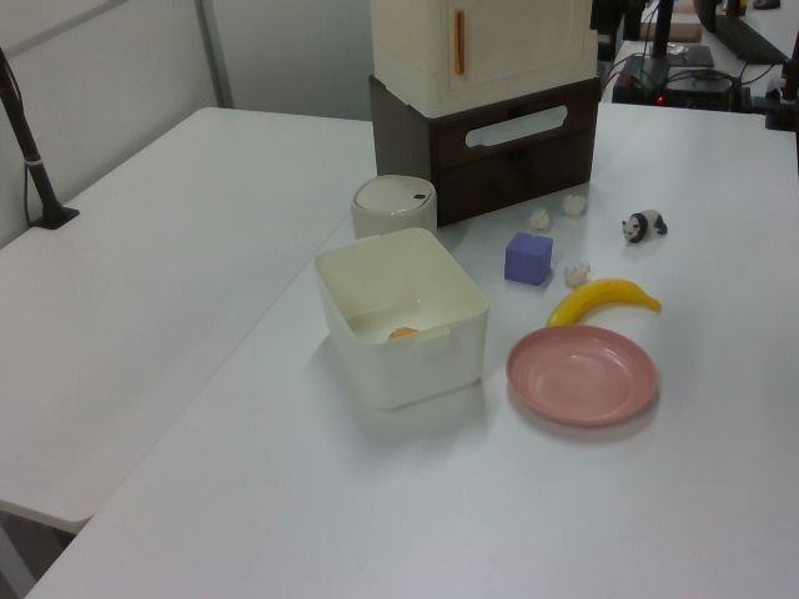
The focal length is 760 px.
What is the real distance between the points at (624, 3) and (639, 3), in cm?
7.2
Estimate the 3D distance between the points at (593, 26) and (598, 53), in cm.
4.2
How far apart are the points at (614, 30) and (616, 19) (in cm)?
1.3
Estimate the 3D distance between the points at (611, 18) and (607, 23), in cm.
0.7
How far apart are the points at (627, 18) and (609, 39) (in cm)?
9.8
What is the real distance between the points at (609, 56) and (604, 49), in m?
0.01
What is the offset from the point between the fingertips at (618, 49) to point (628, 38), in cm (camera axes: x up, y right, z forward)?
2.5, 2.2, 2.8
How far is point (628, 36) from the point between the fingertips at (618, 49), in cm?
4.3
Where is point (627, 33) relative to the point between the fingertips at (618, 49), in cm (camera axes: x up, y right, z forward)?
3.1, 1.9, 2.5
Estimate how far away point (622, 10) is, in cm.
95.4
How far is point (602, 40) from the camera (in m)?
0.97
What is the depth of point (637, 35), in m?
1.04
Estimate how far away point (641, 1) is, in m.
1.01
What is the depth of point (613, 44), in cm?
97.4
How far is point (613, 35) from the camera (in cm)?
96.8
